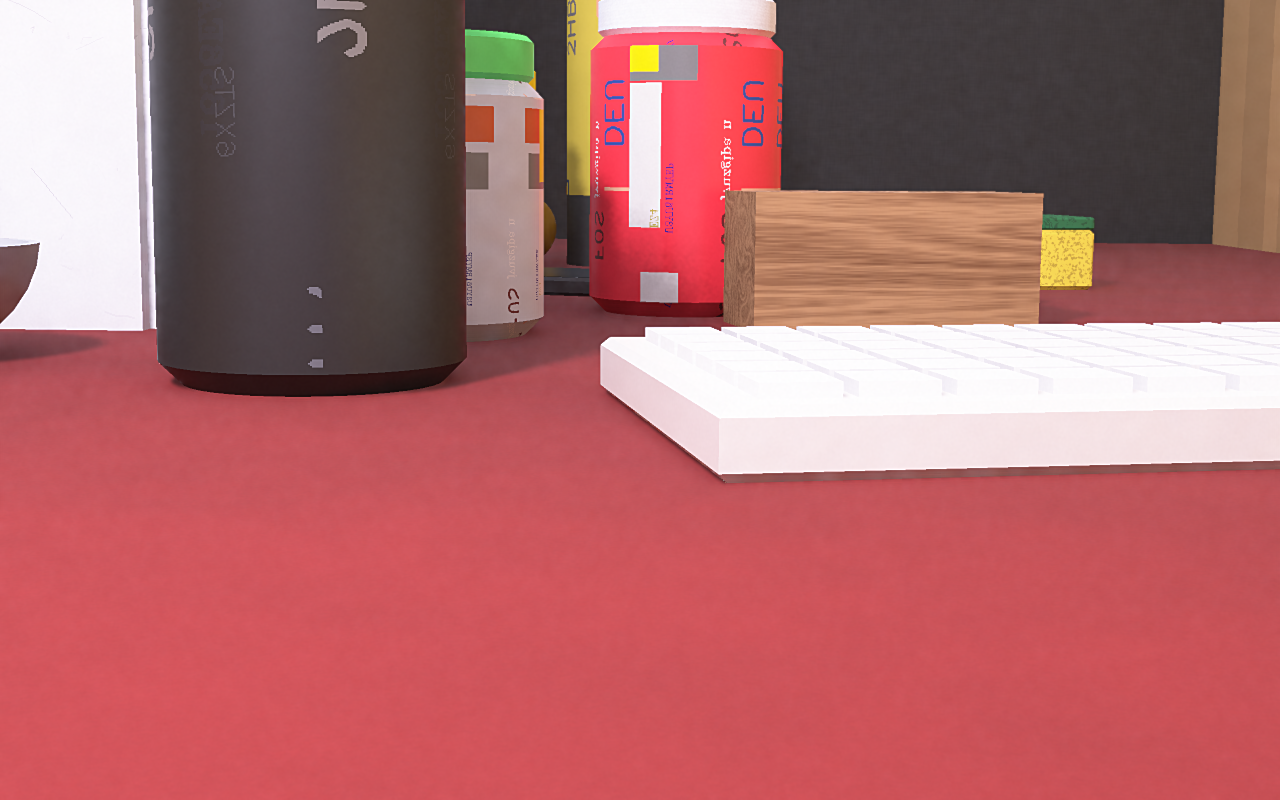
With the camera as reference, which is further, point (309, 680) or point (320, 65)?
point (320, 65)

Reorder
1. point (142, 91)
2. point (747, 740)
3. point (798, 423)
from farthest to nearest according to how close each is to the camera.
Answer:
point (142, 91) → point (798, 423) → point (747, 740)

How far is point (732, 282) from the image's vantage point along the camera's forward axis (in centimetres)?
62.7

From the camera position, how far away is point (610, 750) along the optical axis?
0.168m

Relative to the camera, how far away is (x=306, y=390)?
42.2 cm

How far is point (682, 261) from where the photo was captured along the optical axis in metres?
0.649

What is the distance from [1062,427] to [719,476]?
0.064m

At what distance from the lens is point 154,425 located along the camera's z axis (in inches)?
14.78

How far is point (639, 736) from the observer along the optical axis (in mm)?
173

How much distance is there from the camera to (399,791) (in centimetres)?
15.7

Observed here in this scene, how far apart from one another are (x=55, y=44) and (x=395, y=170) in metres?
0.216

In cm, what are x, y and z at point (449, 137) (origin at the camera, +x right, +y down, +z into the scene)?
(-4.7, -6.5, 43.5)

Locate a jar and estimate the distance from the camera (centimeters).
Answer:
[677,146], 64.4 centimeters

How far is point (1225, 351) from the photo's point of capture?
1.250ft

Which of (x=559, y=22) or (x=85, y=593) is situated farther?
(x=559, y=22)

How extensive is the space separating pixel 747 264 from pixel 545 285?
0.177m

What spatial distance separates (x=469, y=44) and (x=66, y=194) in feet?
0.491

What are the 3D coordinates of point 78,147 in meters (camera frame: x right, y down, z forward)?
(-0.186, -0.084, 0.582)
